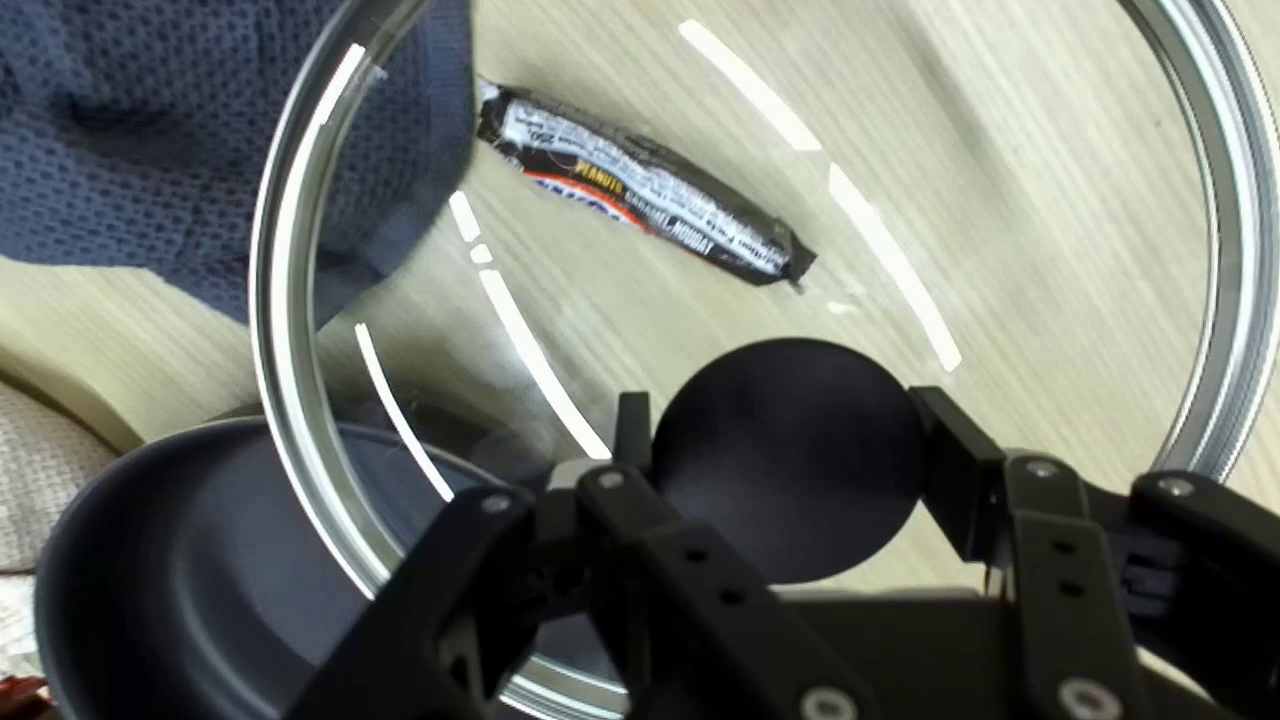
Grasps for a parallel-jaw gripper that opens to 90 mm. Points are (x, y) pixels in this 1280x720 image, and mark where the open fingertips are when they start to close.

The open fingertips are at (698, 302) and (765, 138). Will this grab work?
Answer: Yes

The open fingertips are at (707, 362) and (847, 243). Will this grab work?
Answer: No

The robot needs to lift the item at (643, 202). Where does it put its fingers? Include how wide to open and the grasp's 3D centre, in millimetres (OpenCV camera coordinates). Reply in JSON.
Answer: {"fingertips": [[628, 248], [684, 119]], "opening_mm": 54, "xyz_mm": [4, -69, 287]}

